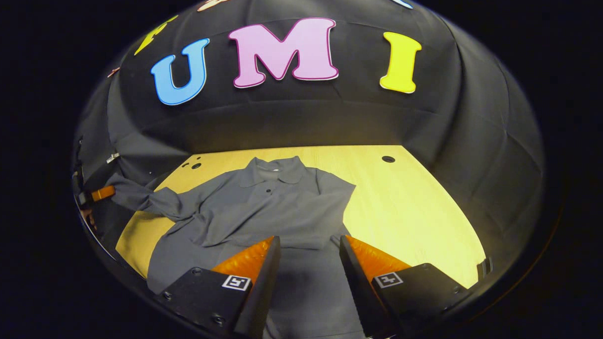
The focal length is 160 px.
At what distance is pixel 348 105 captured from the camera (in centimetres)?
52.3

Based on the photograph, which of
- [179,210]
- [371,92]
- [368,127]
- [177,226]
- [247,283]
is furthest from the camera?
[368,127]

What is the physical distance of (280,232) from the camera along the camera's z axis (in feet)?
0.982

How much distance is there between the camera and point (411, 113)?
1.675ft

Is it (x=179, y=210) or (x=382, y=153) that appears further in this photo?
(x=382, y=153)

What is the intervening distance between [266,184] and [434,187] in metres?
0.553

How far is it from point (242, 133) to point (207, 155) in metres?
0.267

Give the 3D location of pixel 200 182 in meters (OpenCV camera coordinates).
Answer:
(-0.383, 0.056, 0.514)

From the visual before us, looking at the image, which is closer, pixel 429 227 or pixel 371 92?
pixel 429 227

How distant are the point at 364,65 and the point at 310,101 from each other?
0.246 m

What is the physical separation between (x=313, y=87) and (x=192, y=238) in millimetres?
626

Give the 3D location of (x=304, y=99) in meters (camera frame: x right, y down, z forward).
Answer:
(0.011, -0.280, 0.514)

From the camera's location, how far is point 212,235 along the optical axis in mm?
292

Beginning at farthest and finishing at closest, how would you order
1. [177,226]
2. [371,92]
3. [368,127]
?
[368,127]
[371,92]
[177,226]

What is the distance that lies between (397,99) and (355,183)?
1.342 feet

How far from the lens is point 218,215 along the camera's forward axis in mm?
354

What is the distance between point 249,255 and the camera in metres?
0.101

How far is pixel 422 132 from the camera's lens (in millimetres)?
560

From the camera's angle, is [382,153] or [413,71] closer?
[413,71]

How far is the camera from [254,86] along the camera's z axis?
1.535 ft

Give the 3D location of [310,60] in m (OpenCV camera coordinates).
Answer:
(0.028, -0.397, 0.399)

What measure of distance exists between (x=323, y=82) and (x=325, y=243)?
527 millimetres

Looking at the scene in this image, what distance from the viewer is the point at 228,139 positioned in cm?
65.2
